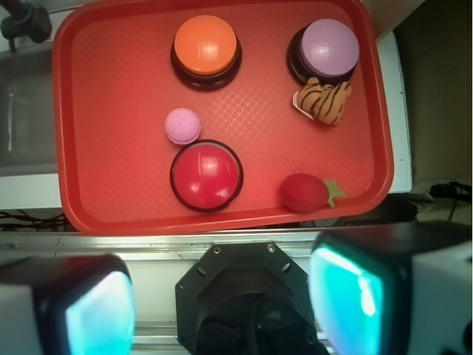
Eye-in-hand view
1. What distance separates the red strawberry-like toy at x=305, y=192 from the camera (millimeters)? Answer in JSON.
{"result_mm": 279}
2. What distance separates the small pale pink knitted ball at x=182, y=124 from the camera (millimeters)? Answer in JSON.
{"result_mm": 275}
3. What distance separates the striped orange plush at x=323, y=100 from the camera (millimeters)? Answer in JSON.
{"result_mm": 284}
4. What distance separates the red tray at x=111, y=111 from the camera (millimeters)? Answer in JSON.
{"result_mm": 308}
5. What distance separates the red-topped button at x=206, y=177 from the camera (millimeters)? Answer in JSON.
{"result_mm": 276}
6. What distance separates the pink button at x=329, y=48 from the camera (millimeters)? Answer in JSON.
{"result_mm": 280}
